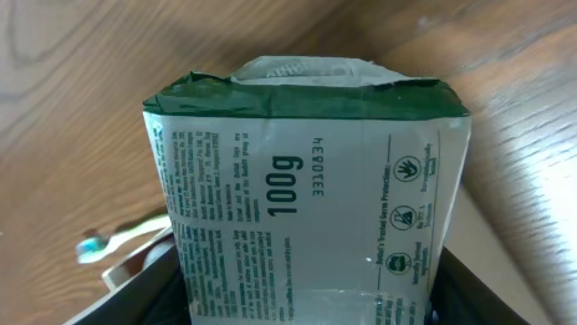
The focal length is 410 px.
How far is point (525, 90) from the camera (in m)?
0.18
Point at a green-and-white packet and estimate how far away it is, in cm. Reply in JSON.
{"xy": [310, 146], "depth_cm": 6.4}
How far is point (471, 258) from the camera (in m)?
0.20
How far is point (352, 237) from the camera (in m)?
0.07
